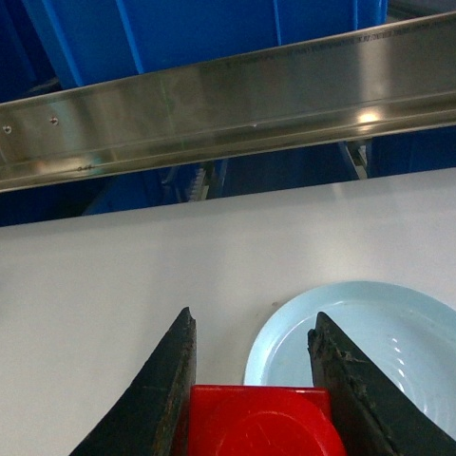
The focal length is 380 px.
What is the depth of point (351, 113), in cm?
36.6
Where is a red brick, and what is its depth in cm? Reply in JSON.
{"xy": [258, 422], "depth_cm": 6.8}
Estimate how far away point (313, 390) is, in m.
0.084
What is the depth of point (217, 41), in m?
0.341
